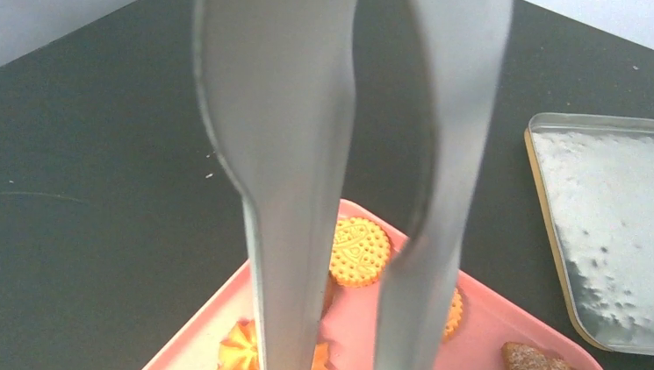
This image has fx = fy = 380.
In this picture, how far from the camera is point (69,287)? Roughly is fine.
25 centimeters

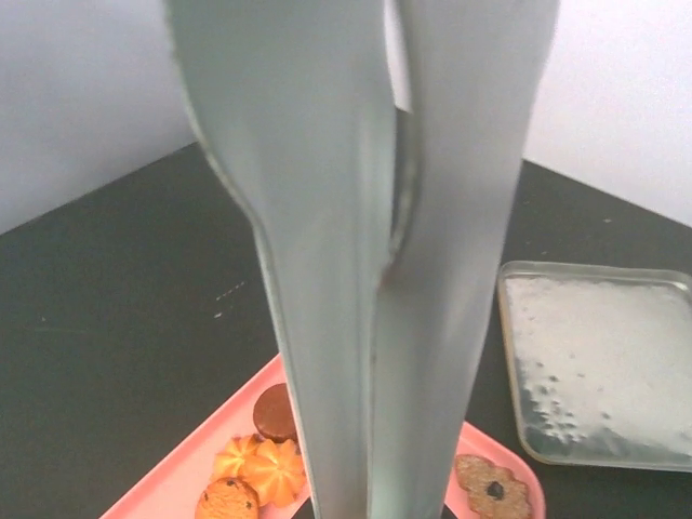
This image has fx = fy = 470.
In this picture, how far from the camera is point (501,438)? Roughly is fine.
33 centimeters

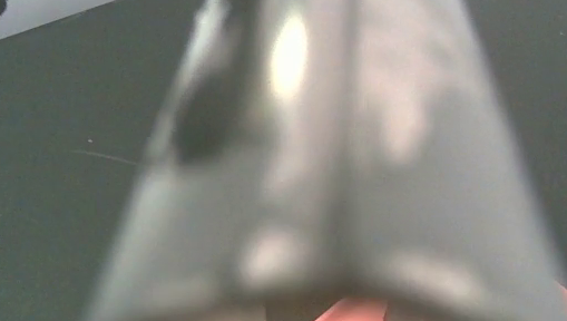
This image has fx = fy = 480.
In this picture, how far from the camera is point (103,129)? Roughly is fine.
36 centimeters

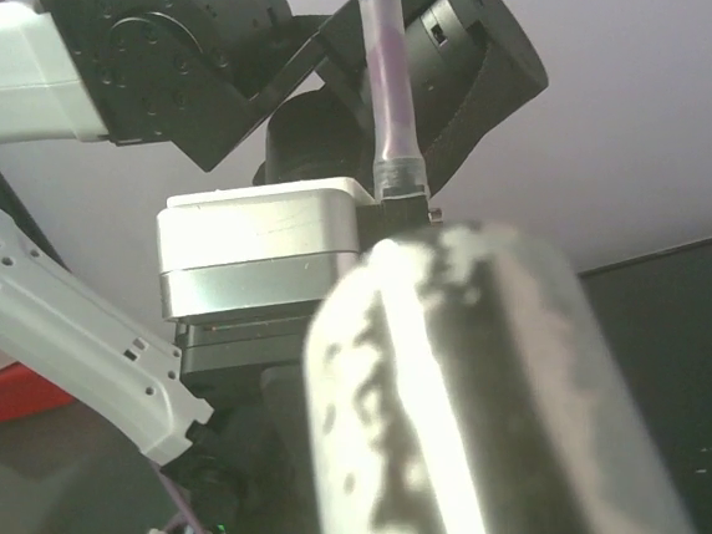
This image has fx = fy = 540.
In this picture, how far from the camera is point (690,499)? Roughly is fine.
38 centimeters

